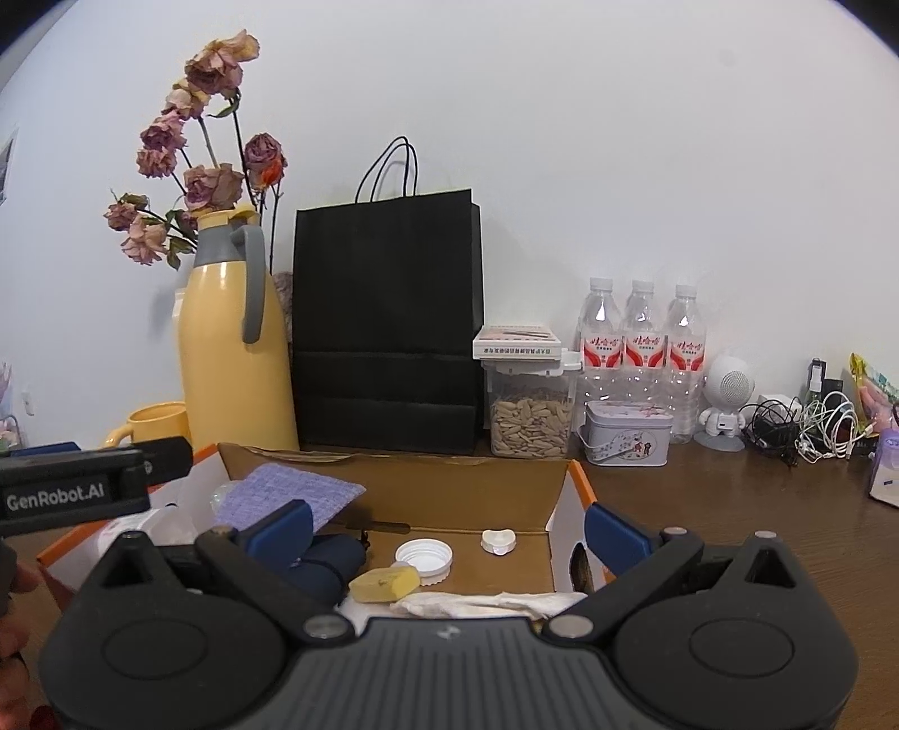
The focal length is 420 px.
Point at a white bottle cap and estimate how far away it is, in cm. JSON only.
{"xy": [428, 556], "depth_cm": 29.0}
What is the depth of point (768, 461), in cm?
45.2
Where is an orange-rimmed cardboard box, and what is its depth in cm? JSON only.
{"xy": [444, 497], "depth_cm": 33.9}
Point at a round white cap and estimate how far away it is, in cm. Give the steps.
Position in the image: (494, 541)
Opposite edges: (481, 542), (516, 542)
Apparent size = 516 - 481 = 35 px
Actual size ≈ 2.8 cm
Distance from the camera = focal length * actual size / apparent size = 420 * 2.8 / 35 = 33.6 cm
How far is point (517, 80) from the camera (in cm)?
48.5
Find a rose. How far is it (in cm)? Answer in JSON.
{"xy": [217, 188], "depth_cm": 41.2}
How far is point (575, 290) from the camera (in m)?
0.562
